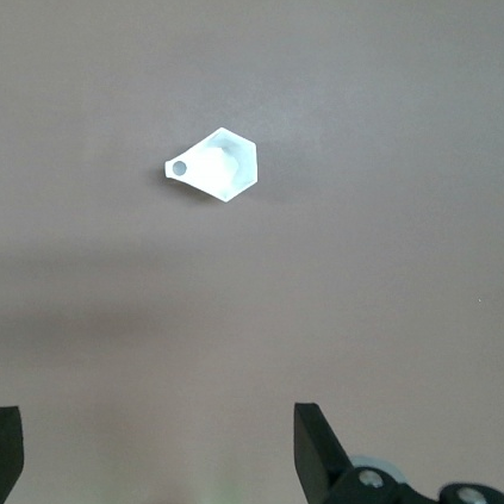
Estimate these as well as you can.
Find the true width of the white faceted cup at (217, 167).
A. 21 millimetres
B. 35 millimetres
C. 59 millimetres
D. 100 millimetres
D
How far does the camera sit from the white faceted cup at (217, 167)?
A. 616 millimetres
B. 938 millimetres
A
